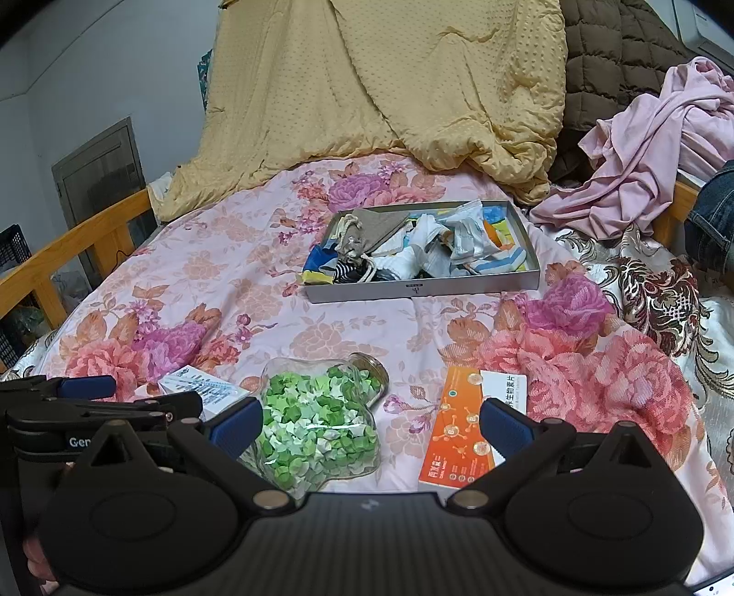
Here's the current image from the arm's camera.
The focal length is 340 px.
Estimate how far from the lens the point at (617, 358) is. (Unit: metres) 0.273
Tell me how far into the scene the point at (532, 295) sits, measured from the camera. (Unit: metres) 0.445
Work out how far the point at (257, 195) is from the camera's viewpoint. (Unit: metres) 0.770
For this image, is the camera closer to the point at (256, 408) or not, when compared with the point at (444, 366)? Yes
Nearer to camera: the point at (522, 194), or the point at (407, 543)? point at (407, 543)
